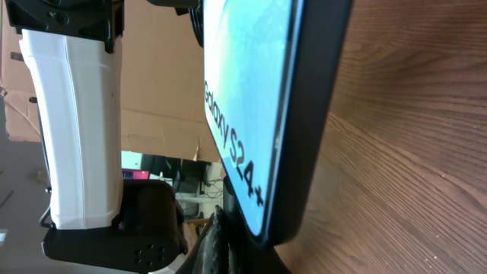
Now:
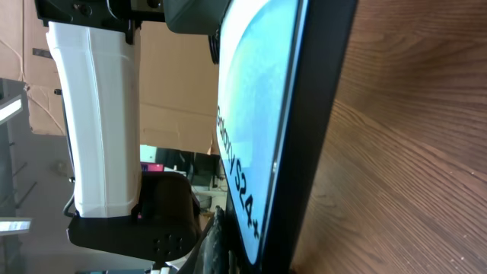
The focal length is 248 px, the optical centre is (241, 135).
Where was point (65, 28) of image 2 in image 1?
[39, 36]
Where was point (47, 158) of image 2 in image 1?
[26, 166]
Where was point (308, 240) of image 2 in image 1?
[293, 245]
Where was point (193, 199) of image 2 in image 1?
[177, 208]
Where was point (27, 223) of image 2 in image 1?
[2, 235]
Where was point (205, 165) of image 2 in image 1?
[191, 171]
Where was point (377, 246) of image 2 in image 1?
[358, 249]
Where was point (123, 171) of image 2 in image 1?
[104, 178]
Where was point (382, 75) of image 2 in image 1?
[360, 83]
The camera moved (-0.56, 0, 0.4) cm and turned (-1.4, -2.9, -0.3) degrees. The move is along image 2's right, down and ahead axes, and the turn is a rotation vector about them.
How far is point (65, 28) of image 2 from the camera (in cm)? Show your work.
Same point in image 1: (39, 36)
Lens distortion: small
Corrected for the turn = (39, 36) rotated by (1.4, 2.9, 0.3) degrees = (58, 32)
Parallax in x = 58 − 65 = -7 px, too small to triangulate
Depth by eye ≈ 17.3 cm
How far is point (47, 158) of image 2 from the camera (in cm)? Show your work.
Same point in image 1: (26, 166)
Lens distortion: small
Corrected for the turn = (26, 166) rotated by (1.4, 2.9, 0.3) degrees = (47, 158)
Parallax in x = 47 − 47 = 0 px, too small to triangulate
Depth by eye ≈ 342.3 cm
